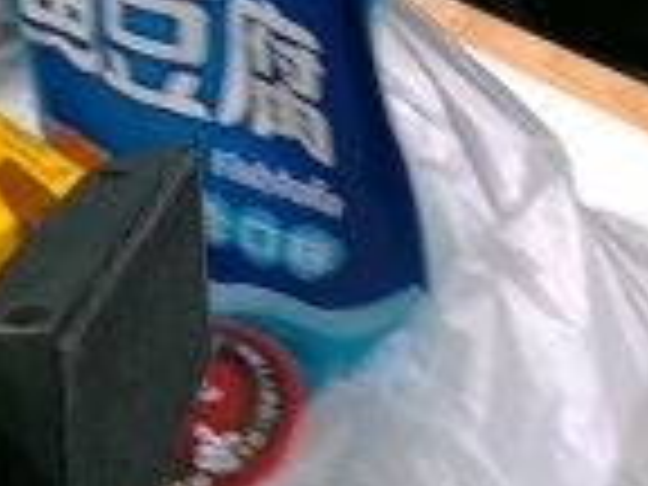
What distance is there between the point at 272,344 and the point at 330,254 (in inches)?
1.25

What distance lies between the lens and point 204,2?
0.229 metres

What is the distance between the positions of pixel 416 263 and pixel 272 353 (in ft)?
0.142

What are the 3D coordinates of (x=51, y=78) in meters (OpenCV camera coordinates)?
(-0.076, -0.047, 0.281)

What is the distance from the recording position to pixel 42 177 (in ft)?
0.846

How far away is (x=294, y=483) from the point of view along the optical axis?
0.223m

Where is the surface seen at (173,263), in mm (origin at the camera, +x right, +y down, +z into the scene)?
(-13, 2, 89)

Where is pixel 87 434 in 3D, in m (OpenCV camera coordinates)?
(-0.017, 0.013, 0.074)

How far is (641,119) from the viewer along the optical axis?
18.38 inches

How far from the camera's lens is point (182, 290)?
92 millimetres

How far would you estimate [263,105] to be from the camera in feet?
0.756

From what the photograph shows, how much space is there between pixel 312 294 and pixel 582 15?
1518mm

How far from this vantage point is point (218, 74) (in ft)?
0.768

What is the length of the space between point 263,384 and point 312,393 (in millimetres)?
17

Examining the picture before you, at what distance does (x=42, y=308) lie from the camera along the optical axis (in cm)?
7.2

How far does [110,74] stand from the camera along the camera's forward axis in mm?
255
